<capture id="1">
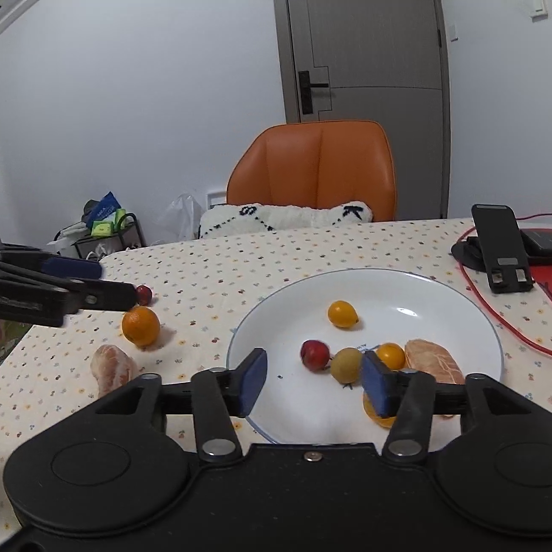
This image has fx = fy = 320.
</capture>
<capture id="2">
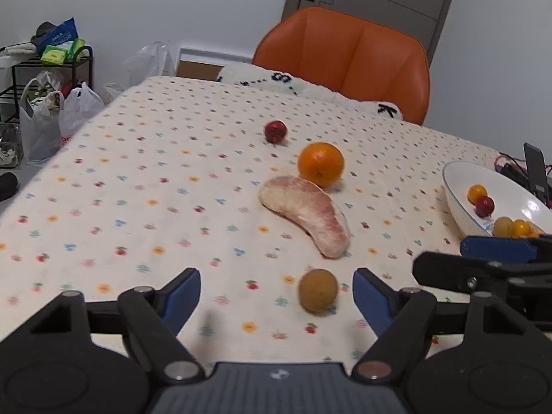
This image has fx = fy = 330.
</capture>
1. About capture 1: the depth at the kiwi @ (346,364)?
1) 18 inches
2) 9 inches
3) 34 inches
2
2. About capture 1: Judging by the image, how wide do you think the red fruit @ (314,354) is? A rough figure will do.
1 inch
